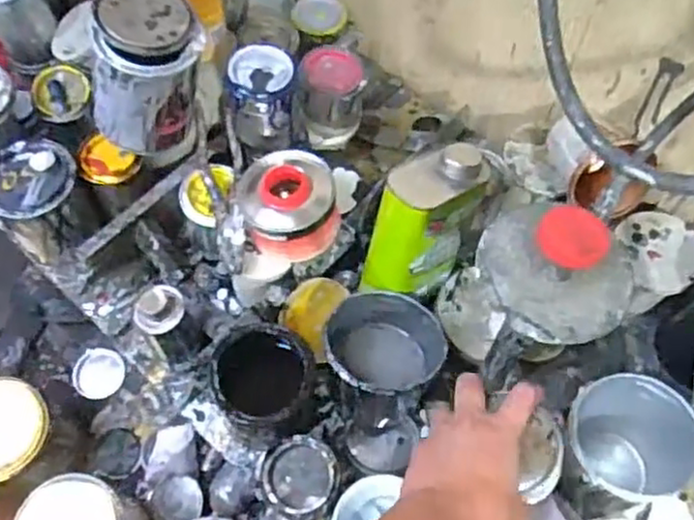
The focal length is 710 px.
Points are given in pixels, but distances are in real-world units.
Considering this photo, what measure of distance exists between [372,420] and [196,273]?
0.282m

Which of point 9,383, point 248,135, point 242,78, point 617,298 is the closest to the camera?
point 617,298

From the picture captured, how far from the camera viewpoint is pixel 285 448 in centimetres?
69.0

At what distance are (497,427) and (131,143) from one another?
1.596ft

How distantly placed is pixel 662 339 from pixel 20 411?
95.0cm

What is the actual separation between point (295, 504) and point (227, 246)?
0.268 metres

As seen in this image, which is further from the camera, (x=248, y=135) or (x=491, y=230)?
(x=248, y=135)

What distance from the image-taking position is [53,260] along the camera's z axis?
0.840m

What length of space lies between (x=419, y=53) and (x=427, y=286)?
1.075ft

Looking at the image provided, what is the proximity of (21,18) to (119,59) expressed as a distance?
0.234m

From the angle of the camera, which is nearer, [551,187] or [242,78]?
[242,78]

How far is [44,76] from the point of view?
0.847 meters

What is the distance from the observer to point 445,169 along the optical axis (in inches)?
27.29

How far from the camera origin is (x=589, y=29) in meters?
0.705

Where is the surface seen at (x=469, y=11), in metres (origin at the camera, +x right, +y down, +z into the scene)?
(0.143, -0.290, 0.829)

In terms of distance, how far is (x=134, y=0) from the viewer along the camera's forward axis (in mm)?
694

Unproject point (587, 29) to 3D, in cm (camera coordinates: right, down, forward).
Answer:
(23.8, -22.9, 70.8)

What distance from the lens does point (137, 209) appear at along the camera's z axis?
785 millimetres

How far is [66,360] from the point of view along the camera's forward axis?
4.706 feet

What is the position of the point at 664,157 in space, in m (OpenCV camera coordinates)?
(0.331, -0.107, 0.747)

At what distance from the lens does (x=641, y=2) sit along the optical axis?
65.0 centimetres

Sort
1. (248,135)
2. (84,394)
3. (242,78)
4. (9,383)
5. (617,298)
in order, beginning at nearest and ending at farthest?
1. (617,298)
2. (242,78)
3. (248,135)
4. (9,383)
5. (84,394)
